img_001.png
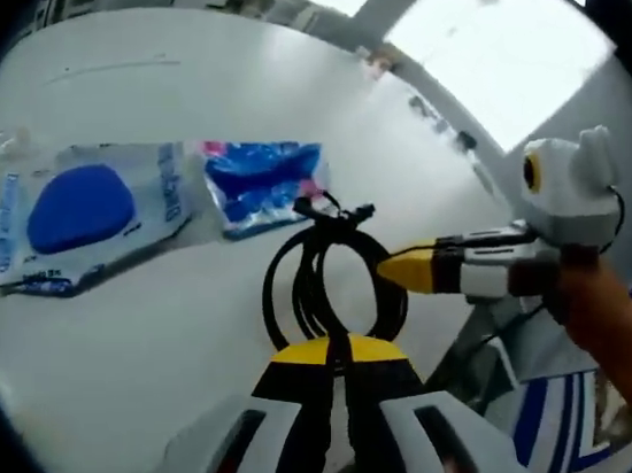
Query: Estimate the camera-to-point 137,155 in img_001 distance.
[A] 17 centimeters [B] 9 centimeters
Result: [A] 17 centimeters
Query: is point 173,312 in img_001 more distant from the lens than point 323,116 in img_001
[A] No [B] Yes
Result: [A] No
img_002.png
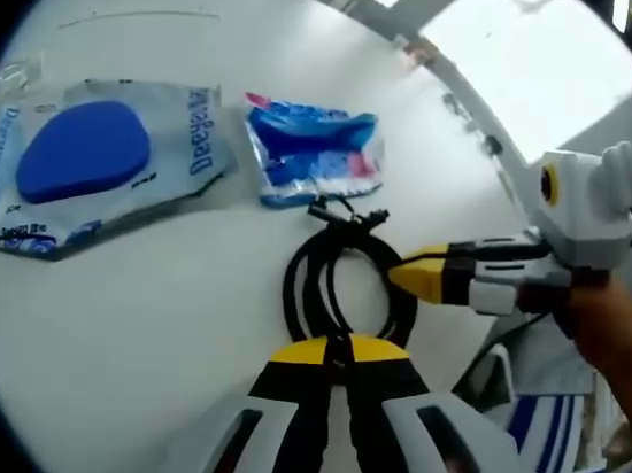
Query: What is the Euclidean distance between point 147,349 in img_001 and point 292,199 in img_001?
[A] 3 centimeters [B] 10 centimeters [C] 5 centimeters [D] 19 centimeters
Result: [D] 19 centimeters
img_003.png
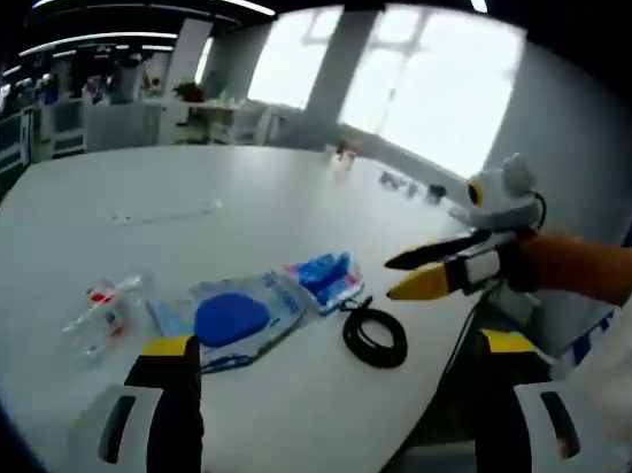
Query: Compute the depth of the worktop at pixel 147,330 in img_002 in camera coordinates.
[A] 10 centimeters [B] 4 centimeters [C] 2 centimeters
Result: [A] 10 centimeters
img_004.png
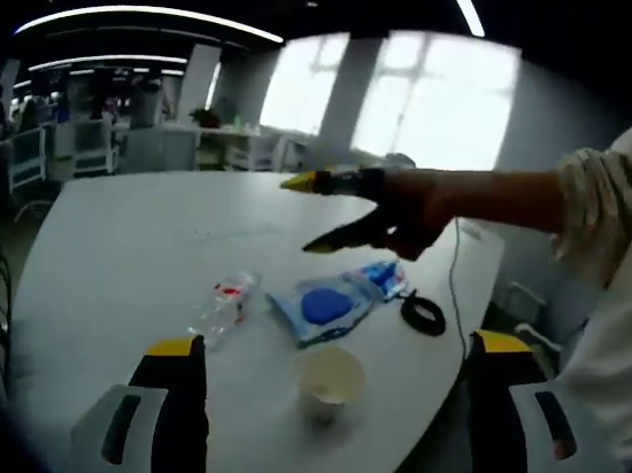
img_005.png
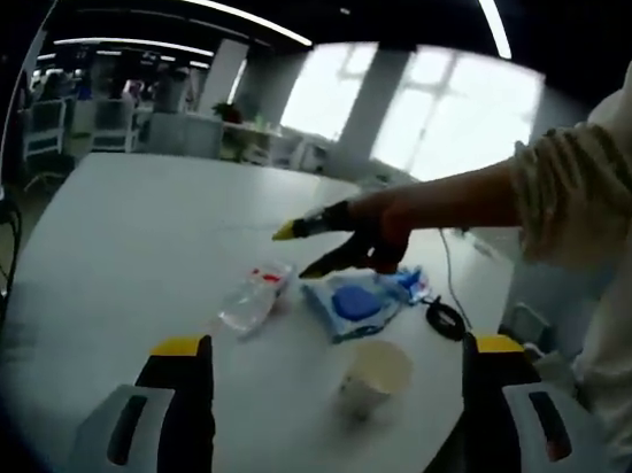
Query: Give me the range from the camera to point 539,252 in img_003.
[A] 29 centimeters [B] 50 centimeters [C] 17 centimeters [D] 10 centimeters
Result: [C] 17 centimeters
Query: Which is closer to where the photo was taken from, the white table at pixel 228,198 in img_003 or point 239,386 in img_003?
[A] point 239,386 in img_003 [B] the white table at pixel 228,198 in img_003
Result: [A] point 239,386 in img_003
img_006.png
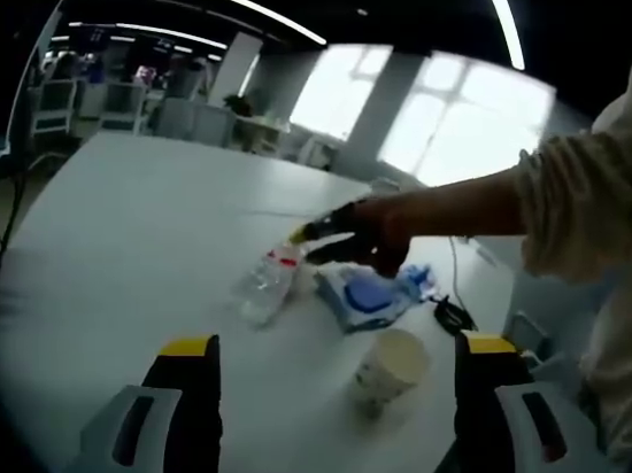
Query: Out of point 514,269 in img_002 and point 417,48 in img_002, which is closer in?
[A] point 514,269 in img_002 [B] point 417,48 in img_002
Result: [A] point 514,269 in img_002
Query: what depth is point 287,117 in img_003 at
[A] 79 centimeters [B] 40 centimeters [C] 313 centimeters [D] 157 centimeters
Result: [C] 313 centimeters
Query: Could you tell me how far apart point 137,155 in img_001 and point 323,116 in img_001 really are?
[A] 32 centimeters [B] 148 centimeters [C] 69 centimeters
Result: [A] 32 centimeters
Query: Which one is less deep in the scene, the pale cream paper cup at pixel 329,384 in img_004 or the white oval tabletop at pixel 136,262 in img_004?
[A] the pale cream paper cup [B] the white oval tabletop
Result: [A] the pale cream paper cup
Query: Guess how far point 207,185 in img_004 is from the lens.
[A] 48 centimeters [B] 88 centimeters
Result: [B] 88 centimeters
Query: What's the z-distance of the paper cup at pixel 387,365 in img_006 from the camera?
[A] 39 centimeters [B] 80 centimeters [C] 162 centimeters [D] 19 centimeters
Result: [D] 19 centimeters
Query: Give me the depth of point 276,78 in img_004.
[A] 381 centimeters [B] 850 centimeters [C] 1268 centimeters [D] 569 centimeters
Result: [A] 381 centimeters
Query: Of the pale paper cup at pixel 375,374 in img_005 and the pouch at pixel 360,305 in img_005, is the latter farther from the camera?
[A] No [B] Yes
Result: [B] Yes
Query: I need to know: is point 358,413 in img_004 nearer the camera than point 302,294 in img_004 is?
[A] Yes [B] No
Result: [A] Yes
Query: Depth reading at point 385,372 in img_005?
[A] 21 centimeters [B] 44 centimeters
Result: [A] 21 centimeters
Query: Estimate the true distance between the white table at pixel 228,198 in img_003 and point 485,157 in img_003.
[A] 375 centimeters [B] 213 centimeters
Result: [B] 213 centimeters
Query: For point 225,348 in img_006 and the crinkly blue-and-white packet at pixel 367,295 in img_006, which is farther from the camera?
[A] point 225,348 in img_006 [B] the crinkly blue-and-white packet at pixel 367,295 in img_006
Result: [B] the crinkly blue-and-white packet at pixel 367,295 in img_006
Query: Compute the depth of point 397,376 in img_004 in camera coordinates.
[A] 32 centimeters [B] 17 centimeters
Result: [A] 32 centimeters
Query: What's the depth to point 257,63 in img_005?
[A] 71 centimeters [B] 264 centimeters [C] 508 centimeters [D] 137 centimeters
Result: [C] 508 centimeters
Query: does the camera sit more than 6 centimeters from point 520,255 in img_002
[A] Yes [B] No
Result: [A] Yes
